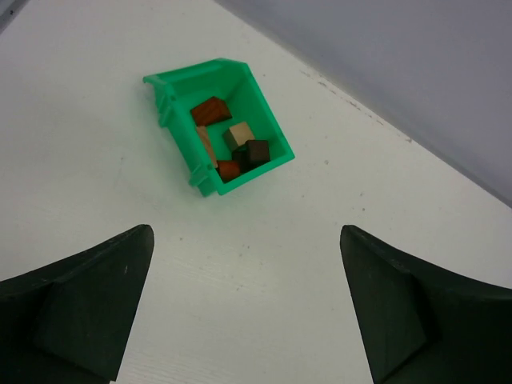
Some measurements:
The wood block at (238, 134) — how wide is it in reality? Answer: about 40 mm
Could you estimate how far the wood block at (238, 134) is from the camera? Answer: about 445 mm
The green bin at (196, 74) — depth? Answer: about 415 mm
